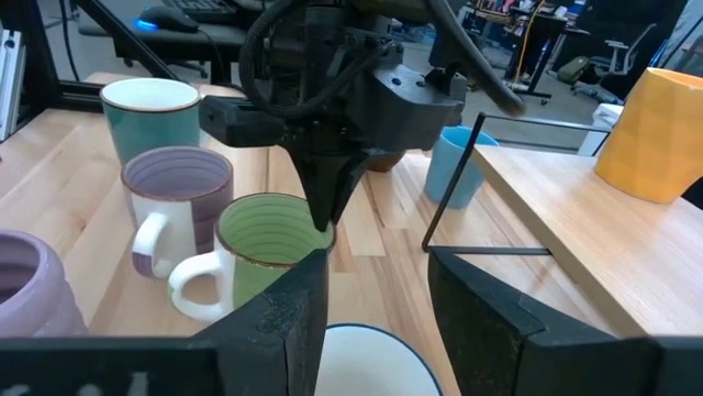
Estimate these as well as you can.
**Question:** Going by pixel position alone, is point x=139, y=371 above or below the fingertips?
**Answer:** Below.

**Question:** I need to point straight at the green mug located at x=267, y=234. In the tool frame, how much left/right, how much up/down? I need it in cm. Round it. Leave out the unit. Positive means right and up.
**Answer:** -8, -7

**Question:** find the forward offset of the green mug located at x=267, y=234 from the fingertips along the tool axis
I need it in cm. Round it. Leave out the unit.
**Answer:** 16

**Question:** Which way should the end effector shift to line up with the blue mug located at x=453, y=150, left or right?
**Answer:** right

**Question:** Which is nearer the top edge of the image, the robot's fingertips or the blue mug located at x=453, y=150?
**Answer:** The blue mug located at x=453, y=150.

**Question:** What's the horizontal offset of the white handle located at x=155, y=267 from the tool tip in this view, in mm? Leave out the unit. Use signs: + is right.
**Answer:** -162

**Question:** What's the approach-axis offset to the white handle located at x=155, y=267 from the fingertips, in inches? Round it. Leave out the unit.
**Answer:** 6

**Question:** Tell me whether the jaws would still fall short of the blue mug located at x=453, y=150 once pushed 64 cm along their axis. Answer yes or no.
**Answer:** No.

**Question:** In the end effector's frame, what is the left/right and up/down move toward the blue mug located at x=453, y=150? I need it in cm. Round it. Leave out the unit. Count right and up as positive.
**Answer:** 13, -5

